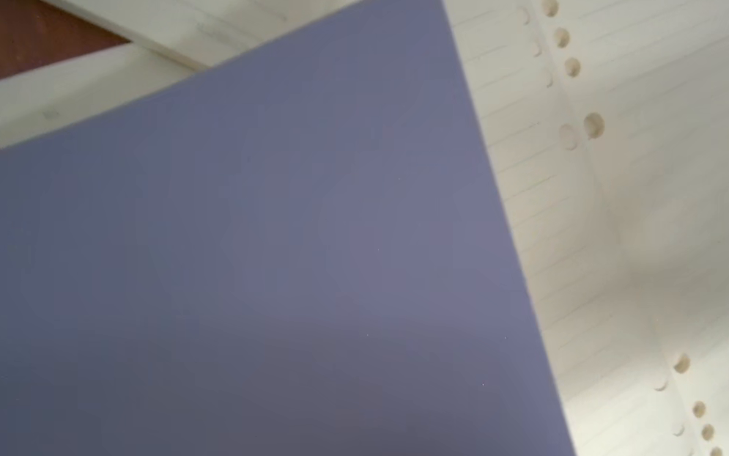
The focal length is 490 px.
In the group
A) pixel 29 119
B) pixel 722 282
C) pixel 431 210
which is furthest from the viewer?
pixel 722 282

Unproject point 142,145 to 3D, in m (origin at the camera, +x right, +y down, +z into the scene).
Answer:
(-0.047, -0.015, 0.126)

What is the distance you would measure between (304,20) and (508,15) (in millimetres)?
65

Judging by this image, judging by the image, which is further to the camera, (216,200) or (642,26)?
(642,26)

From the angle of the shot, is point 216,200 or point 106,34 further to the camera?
point 106,34

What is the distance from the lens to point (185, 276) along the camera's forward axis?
120 mm

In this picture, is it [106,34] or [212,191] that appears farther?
[106,34]

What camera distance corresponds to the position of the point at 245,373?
11.6cm

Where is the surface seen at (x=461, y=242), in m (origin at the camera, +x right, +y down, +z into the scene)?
(0.021, 0.003, 0.106)

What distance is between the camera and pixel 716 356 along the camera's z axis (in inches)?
6.32

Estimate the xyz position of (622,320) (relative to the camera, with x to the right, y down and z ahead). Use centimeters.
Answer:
(9.0, 2.9, 15.6)

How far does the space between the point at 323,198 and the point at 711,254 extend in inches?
5.95

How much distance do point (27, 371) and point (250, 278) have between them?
5.1cm

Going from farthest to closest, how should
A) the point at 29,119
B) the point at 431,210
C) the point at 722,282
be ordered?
the point at 722,282 → the point at 29,119 → the point at 431,210

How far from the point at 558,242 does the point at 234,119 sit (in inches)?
3.97

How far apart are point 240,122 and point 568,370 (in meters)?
0.116

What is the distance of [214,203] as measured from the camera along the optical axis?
0.396ft

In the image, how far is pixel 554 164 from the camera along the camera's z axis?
6.31 inches

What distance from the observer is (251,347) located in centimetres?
11.6

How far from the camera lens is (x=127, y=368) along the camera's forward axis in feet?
0.395

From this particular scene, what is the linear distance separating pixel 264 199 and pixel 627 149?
0.415 ft

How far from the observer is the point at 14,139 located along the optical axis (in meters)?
0.135

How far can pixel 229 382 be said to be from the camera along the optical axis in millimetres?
117
